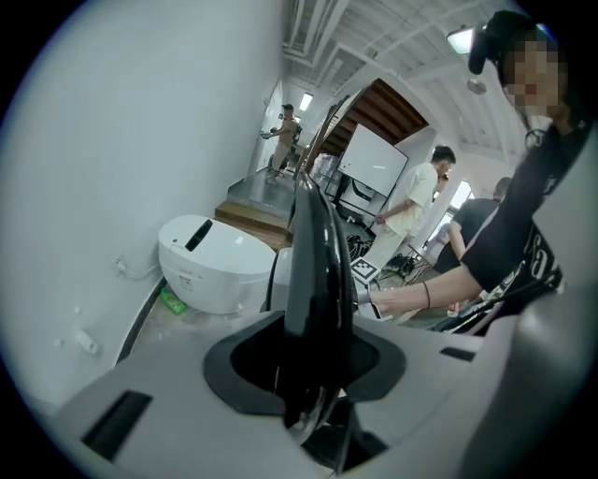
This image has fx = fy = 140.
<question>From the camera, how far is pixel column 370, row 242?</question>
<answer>I'd say 2.09m.</answer>
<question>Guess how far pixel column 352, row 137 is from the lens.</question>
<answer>It's about 1.96m away.</answer>
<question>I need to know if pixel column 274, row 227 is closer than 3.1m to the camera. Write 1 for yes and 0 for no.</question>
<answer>1</answer>
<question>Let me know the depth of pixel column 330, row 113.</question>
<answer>I'd say 2.69m.</answer>
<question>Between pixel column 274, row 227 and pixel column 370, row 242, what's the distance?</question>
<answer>Around 1.47m.</answer>
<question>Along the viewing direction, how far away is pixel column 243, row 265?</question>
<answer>I'd estimate 0.70m.</answer>
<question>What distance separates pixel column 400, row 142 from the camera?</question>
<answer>About 2.33m from the camera.</answer>
